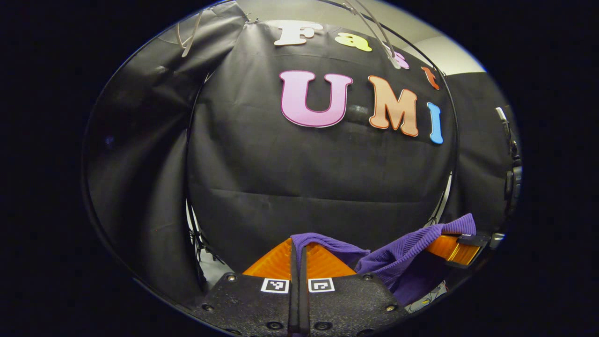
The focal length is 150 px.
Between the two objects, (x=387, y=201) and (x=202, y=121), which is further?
(x=387, y=201)

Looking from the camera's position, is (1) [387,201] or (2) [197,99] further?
(1) [387,201]

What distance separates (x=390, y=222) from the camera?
55.3cm

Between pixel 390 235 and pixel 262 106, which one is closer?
pixel 262 106

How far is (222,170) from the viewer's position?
0.450m

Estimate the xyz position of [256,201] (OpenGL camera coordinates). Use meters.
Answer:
(-0.145, -0.116, -0.480)

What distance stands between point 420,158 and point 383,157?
0.237 m

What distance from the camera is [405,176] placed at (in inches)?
21.13

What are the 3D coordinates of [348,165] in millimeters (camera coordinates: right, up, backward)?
(178, 19, -520)

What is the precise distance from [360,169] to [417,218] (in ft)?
1.601

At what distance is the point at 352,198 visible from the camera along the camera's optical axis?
0.530 metres

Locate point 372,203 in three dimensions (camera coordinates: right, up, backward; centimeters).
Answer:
(29.5, -15.0, -54.0)

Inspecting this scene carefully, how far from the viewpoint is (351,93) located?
0.488 meters

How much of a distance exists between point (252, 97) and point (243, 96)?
0.037m

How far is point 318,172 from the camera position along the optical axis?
51.1 cm

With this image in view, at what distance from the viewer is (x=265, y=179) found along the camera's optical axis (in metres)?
0.482

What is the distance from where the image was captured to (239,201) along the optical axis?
18.39 inches

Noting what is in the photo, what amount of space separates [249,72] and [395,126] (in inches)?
25.69

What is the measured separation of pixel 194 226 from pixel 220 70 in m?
0.736

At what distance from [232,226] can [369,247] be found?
0.608 metres

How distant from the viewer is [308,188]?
0.509 m

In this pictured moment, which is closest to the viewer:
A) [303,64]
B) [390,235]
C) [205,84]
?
[205,84]

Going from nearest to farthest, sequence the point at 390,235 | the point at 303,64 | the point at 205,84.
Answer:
the point at 205,84, the point at 303,64, the point at 390,235
